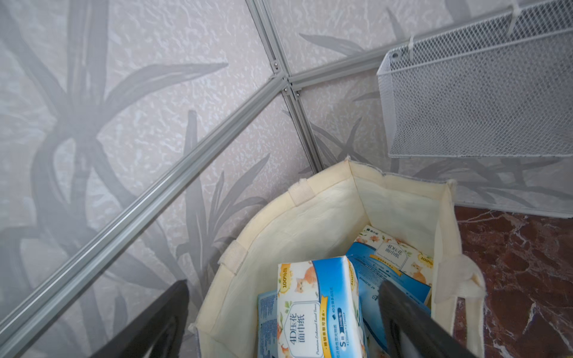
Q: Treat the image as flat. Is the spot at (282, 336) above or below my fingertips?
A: below
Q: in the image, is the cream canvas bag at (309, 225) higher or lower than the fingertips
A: higher
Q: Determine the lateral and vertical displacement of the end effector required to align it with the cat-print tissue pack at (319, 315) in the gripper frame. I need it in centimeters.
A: right by 4, down by 13
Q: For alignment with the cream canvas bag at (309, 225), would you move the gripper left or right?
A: right
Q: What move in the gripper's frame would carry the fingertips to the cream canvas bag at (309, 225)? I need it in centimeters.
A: right by 5, down by 16, forward by 24
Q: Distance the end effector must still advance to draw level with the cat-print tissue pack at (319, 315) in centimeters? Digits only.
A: 6
